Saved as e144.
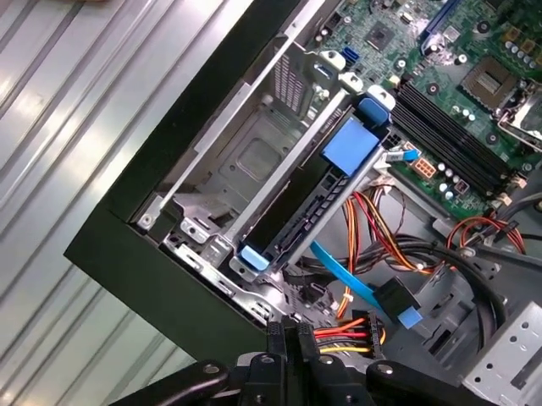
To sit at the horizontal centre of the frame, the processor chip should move left.
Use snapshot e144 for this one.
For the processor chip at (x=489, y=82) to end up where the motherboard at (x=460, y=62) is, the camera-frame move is 31 millimetres to the left, 18 millimetres up and 3 millimetres back.
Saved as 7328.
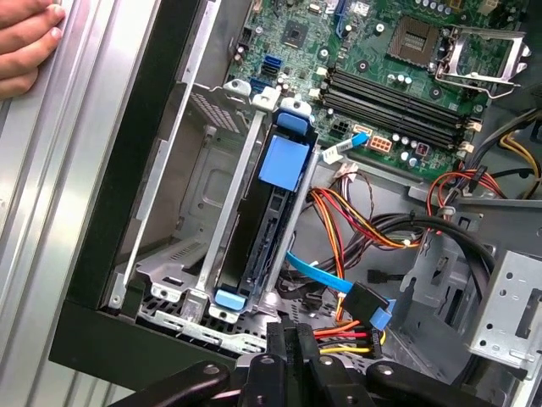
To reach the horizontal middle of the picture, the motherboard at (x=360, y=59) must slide left.
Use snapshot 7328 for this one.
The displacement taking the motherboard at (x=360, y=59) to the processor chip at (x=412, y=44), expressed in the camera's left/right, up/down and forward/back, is 51 millimetres to the right, 14 millimetres up and 2 millimetres back.
